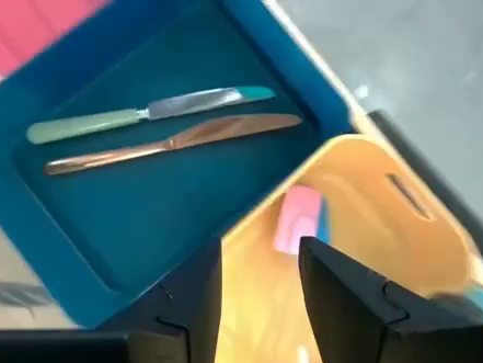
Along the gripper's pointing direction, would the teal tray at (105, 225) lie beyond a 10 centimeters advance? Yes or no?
yes
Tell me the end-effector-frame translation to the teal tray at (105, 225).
Go 0.126 meters left, 0.083 meters down and 0.194 meters forward.
